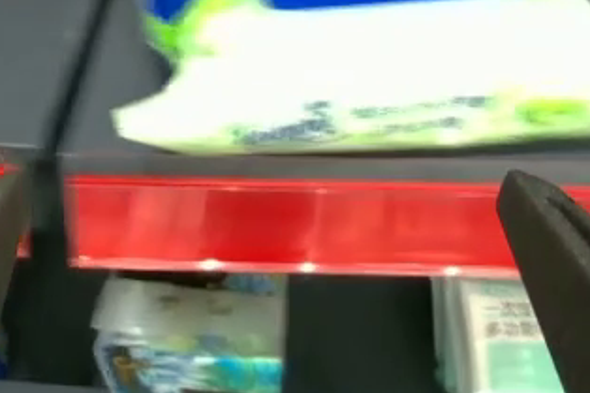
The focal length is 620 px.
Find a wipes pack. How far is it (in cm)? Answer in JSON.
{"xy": [408, 34], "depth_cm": 21.4}
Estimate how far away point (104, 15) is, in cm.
31.7
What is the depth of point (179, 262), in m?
0.250
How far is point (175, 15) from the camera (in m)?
0.249
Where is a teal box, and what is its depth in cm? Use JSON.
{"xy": [190, 341], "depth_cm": 44.2}
